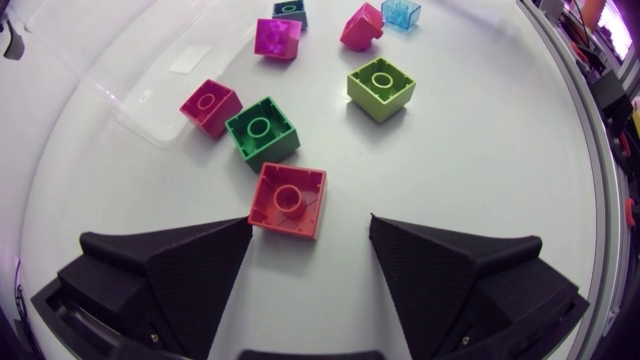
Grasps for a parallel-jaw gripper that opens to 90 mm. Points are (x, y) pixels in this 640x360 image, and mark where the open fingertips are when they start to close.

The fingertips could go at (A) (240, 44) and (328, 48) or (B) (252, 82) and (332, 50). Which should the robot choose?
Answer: A

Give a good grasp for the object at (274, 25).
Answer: [[243, 57], [317, 37]]

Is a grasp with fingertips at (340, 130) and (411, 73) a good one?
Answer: Yes

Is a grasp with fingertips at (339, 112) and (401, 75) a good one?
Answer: Yes

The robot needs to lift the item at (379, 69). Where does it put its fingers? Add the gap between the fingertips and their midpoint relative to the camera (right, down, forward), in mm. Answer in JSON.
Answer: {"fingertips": [[334, 101], [418, 91]], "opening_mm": 61, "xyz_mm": [46, -45, 143]}

